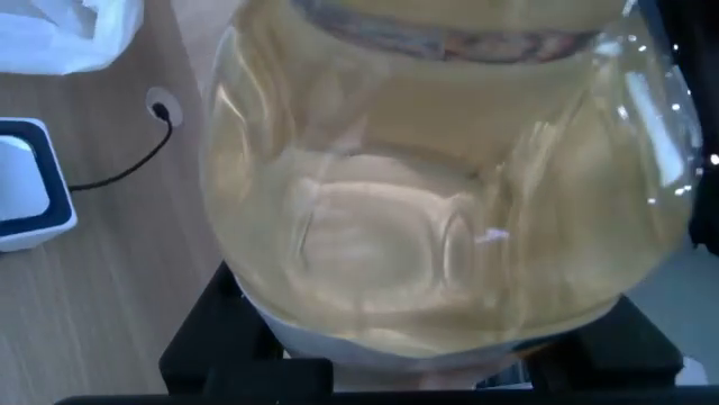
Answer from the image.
Which one's further back, pixel (110, 74) or pixel (49, 53)?
pixel (110, 74)
Let me check the distance from pixel (55, 77) to pixel (192, 287). Answer in centimetres.
27.3 centimeters
Tell which is farther away: pixel (179, 43) or pixel (55, 77).
pixel (179, 43)
